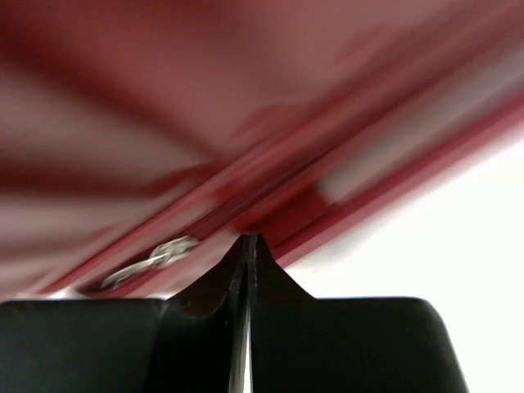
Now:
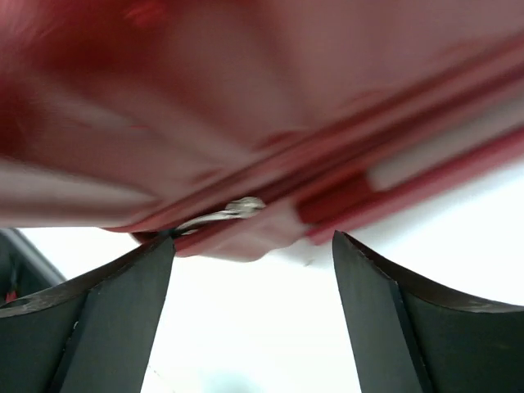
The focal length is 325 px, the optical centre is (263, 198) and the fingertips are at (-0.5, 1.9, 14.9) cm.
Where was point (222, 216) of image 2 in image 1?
[149, 263]
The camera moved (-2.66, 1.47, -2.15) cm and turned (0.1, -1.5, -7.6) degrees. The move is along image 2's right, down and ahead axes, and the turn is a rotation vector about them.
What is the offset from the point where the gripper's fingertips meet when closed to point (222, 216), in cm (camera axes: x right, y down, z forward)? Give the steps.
Match in image 1: (149, 263)
Lens distortion: small
Without the rotation = (149, 263) rotated by (-0.1, 1.5, 7.6) degrees = (151, 248)
Shift in x = 151 − 222 = -71 px
Pixels from centre = 151 − 263 = -112 px
Depth = (focal length × move right − pixels from centre × move ahead) ÷ shift = (325 × (-2.66) − (-112) × (-2.15)) ÷ (-71) = (-864.5 − 240.8) ÷ (-71) = -1105.3 ÷ (-71) = 15.6 cm
Right of the camera = (x − centre x) × depth ÷ focal length = (222 − 263) × 15.6 ÷ 325 = -2.0 cm
Down from the camera = (y − centre y) × depth ÷ focal length = (216 − 198) × 15.6 ÷ 325 = 0.9 cm
Offset = (right, down, depth) − fingertips = (-2.0, 0.9, 15.6) − (-0.5, 1.9, 14.9) = (-1.5, -1.0, 0.7) cm
Would closing now pinch that exact spot? maybe
